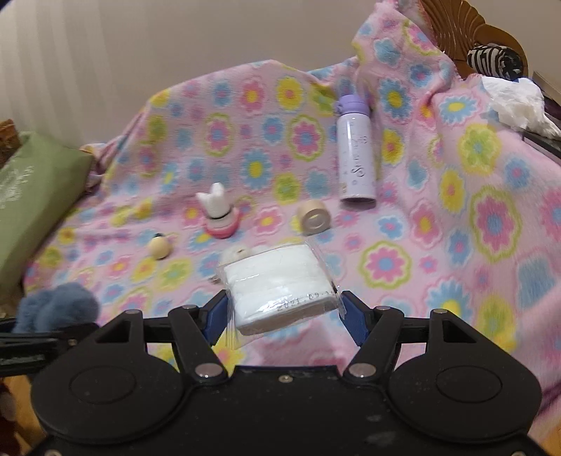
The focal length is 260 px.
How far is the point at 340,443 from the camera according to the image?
0.115 ft

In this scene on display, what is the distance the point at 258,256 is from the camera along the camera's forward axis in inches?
5.68

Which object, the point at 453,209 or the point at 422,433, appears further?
the point at 453,209

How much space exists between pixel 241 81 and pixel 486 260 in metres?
0.465

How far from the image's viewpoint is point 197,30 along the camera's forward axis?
0.383m

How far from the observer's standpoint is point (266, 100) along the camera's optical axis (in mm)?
424

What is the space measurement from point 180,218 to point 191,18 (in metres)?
0.420

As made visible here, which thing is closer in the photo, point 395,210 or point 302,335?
point 302,335

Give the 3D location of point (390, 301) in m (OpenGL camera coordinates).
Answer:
(0.112, -0.075, -0.261)

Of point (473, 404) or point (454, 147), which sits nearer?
point (473, 404)

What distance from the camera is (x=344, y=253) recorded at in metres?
0.344

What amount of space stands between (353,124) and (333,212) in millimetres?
152

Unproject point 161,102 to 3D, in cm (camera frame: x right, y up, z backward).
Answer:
(-25.4, 26.2, -43.7)

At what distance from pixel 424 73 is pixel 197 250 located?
18.78 inches

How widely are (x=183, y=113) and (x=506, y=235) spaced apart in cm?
53.9

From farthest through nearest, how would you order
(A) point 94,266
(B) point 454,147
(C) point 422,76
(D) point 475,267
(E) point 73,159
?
(E) point 73,159, (A) point 94,266, (C) point 422,76, (B) point 454,147, (D) point 475,267

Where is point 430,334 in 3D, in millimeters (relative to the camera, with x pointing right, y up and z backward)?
(46, -33, -70)

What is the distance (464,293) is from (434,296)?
0.121 feet

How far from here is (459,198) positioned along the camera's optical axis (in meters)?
0.246

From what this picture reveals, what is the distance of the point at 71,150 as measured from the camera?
1.594 feet

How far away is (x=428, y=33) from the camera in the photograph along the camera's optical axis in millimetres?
321

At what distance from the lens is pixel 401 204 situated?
368mm

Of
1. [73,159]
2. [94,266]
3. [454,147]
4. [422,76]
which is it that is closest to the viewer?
[454,147]
